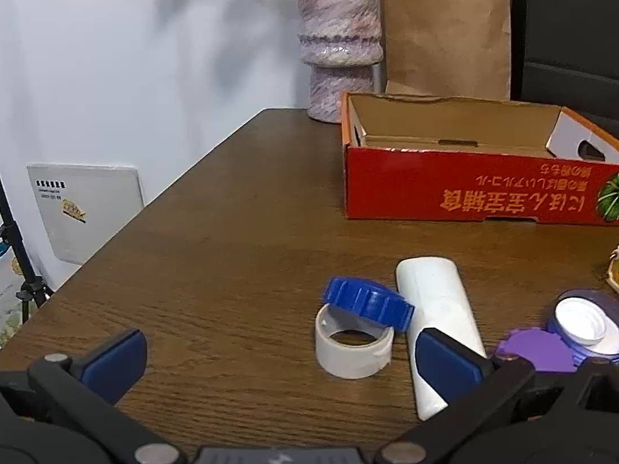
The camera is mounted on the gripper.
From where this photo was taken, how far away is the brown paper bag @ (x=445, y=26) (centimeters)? Around 56.2cm
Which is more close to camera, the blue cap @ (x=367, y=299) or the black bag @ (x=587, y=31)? The blue cap
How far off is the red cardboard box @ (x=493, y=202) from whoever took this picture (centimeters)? Around 35.1cm
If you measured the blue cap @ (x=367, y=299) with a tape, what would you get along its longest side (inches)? Around 2.0in
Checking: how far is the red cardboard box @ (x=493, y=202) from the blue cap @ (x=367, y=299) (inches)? Around 8.1in
